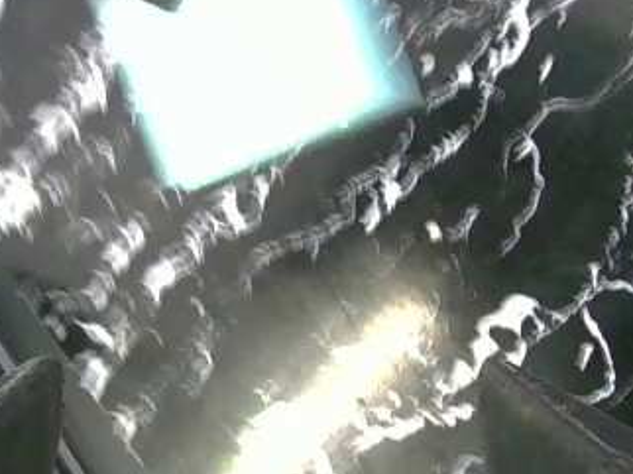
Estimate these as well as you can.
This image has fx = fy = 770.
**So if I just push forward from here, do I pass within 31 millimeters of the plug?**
no

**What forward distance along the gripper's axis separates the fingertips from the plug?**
23 millimeters or so.

